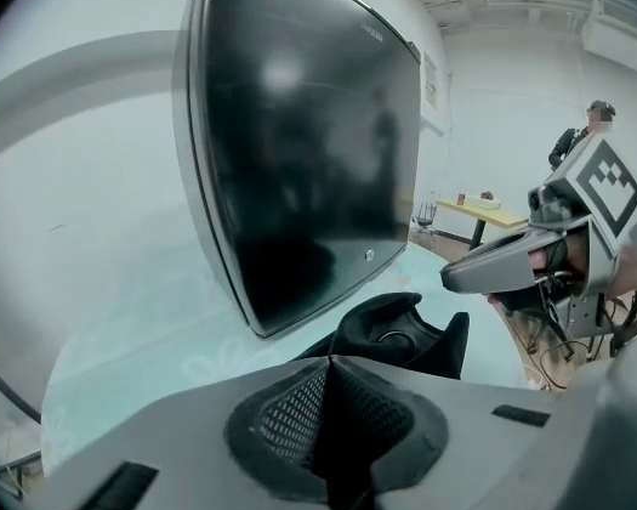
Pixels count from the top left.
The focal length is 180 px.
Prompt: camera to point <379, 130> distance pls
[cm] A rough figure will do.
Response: 23 cm

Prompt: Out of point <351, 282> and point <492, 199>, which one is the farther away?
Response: Point <492, 199>

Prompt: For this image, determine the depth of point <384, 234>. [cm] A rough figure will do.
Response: 33 cm

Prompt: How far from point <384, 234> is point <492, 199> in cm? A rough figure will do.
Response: 160 cm

